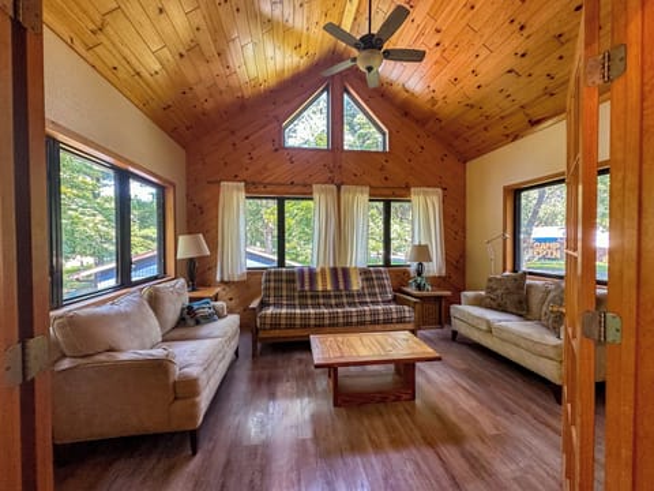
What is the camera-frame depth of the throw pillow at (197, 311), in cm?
312.1
